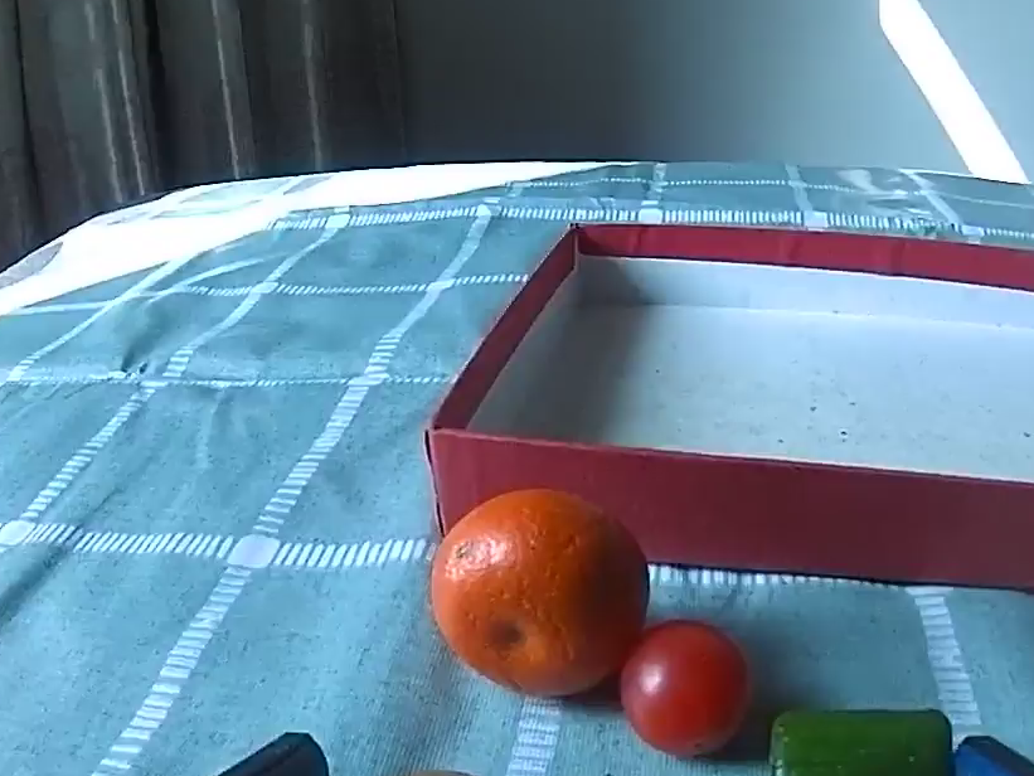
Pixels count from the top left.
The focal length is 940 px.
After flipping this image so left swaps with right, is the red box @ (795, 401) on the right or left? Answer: left
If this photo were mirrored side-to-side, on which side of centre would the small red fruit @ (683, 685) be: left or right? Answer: left
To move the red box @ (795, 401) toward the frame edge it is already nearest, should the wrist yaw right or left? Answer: left
